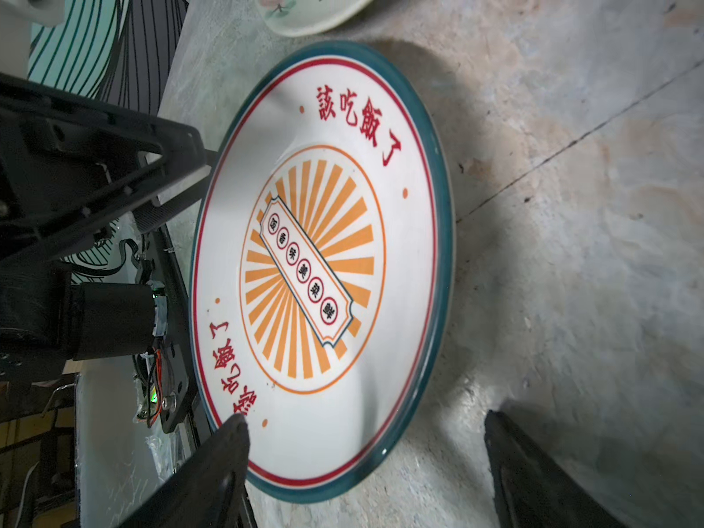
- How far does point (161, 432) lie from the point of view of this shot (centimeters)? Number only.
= 28.6
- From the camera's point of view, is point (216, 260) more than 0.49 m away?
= No.
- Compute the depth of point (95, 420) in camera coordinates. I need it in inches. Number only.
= 20.1
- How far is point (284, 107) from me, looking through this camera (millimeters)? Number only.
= 167
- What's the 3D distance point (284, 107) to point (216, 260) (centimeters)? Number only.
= 10.4
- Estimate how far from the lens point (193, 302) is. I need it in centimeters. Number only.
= 21.0
